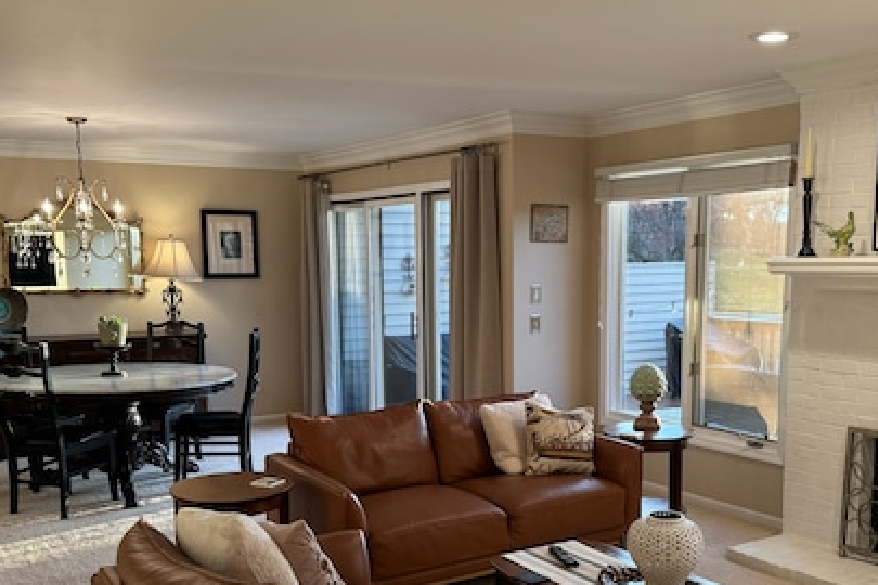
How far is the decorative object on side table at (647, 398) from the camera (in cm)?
464.1
